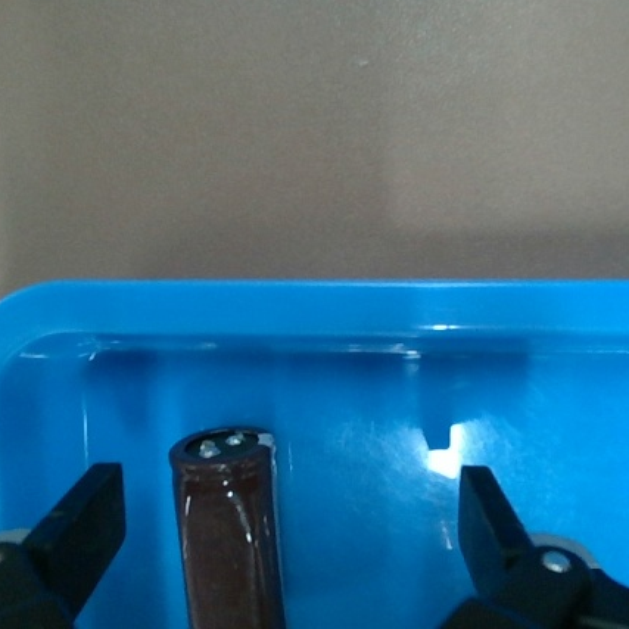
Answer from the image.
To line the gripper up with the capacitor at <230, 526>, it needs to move 0.6 in to the left.
